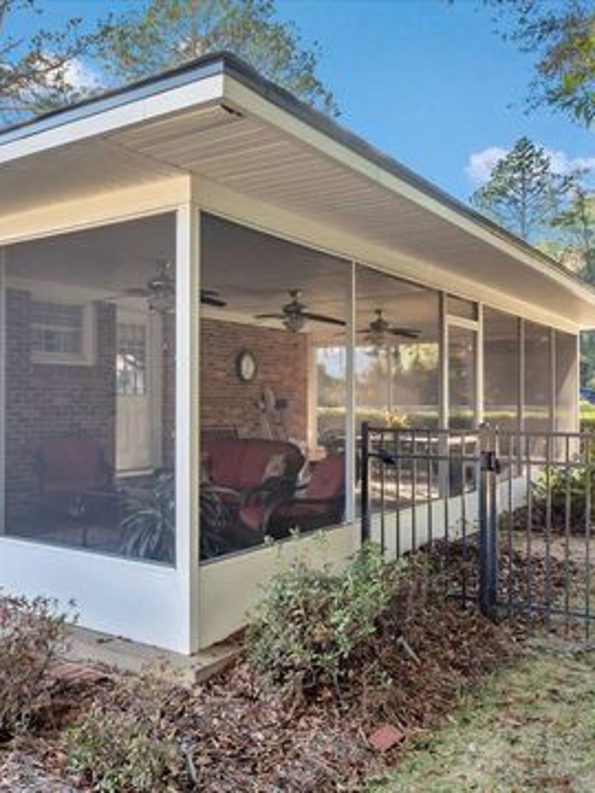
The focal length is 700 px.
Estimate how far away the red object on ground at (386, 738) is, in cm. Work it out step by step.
Edge pixels: (369, 746), (401, 729)
True span ≈ 15.6 cm
Apparent span = √((401 - 369)² + (746 - 729)²) = 36 px
Distance from the camera = focal length × true span / apparent span = 700 × 15.6 / 36 = 303.3 cm
